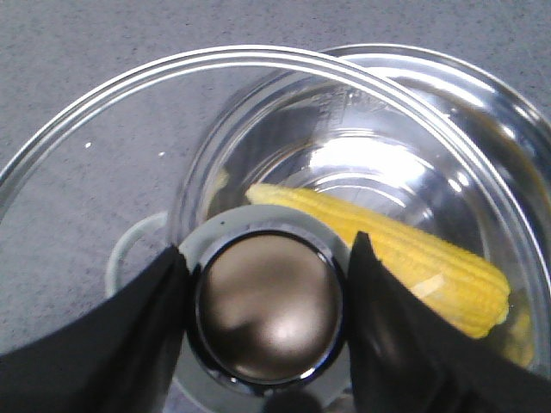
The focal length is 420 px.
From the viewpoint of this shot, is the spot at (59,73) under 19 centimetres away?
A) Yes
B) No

B) No

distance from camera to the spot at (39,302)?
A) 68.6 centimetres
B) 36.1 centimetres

B) 36.1 centimetres

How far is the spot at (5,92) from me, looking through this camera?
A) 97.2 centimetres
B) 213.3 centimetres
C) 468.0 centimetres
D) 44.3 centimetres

D) 44.3 centimetres

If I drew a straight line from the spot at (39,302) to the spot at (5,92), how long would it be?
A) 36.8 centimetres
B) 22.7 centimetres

B) 22.7 centimetres

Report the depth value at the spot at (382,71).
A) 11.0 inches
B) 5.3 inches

A) 11.0 inches

